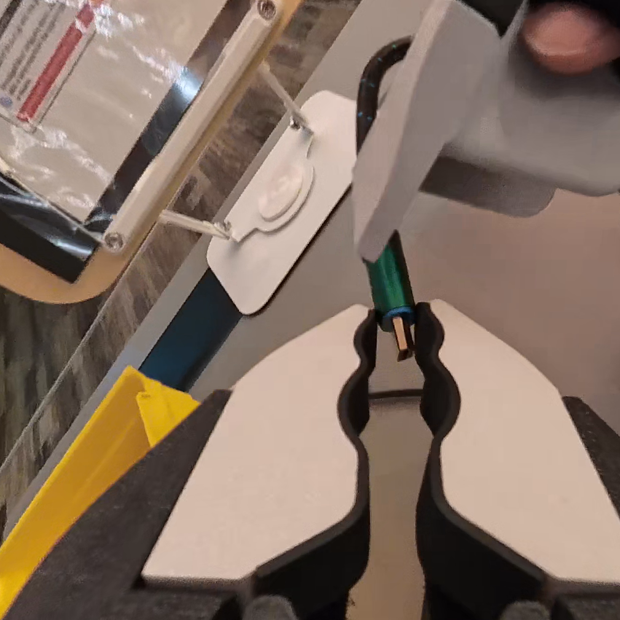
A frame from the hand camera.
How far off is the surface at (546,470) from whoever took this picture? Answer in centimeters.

7.1

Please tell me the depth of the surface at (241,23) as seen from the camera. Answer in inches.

14.3

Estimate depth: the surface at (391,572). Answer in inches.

10.9

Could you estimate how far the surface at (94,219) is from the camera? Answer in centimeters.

39.6

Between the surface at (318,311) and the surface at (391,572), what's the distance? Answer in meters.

0.213

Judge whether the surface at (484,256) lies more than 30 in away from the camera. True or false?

false

